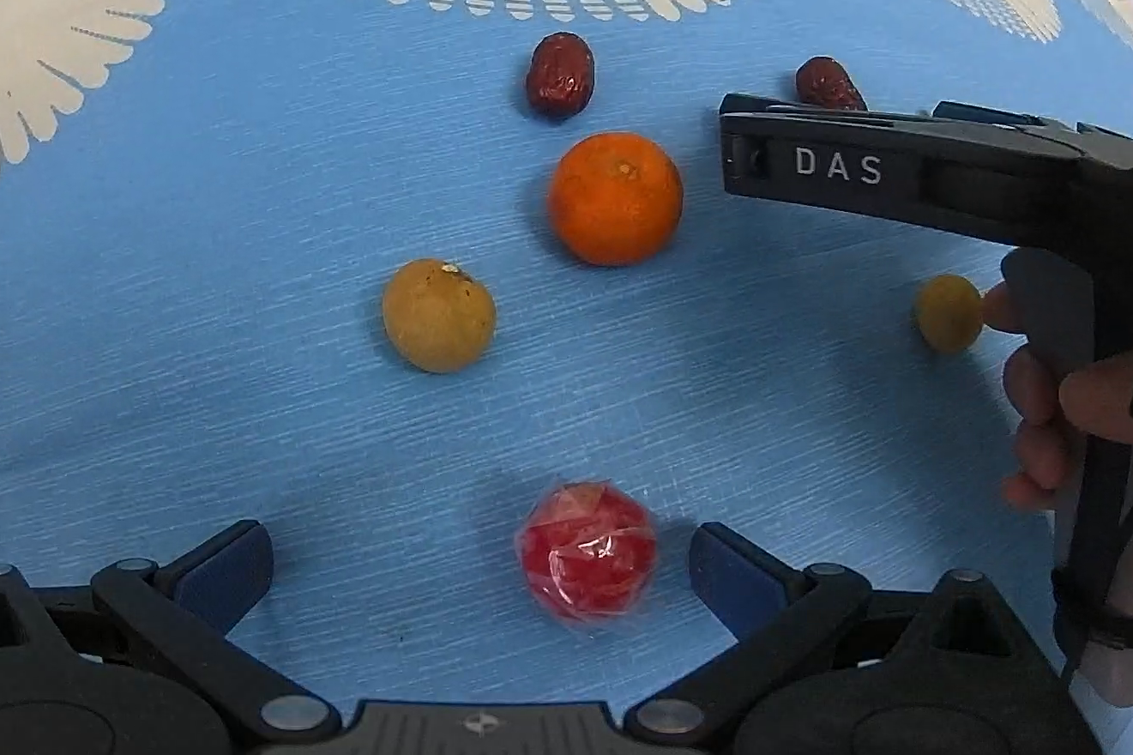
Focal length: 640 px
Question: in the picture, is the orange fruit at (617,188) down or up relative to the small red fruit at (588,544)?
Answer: up

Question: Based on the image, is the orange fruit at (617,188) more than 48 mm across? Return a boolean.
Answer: false

